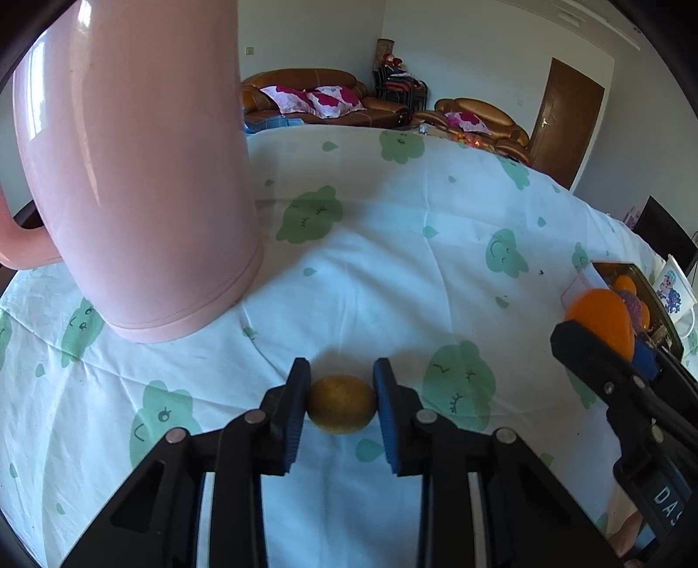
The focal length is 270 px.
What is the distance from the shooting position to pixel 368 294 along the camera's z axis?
16.2cm

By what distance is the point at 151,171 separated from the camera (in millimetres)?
80

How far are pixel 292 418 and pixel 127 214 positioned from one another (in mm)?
107

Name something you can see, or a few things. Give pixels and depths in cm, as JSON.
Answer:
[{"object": "small yellow-brown round fruit", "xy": [341, 410], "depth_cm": 9.6}]

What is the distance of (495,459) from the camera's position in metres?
0.056

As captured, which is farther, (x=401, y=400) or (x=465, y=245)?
(x=465, y=245)

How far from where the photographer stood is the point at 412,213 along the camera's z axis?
21.5cm

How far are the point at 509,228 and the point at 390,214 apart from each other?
0.130 m

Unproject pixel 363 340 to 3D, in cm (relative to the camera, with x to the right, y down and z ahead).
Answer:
(1.2, 2.2, 14.2)

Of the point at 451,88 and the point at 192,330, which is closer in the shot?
the point at 192,330

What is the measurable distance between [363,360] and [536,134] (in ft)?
14.663

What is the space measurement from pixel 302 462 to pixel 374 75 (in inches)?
171.33

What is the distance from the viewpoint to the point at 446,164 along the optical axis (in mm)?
219

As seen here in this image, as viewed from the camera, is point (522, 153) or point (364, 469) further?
point (522, 153)

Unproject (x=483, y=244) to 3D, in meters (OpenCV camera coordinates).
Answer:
(0.128, -0.049, 0.213)

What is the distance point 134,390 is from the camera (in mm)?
107

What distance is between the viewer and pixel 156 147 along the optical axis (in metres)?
0.076

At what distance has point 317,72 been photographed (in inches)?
83.83
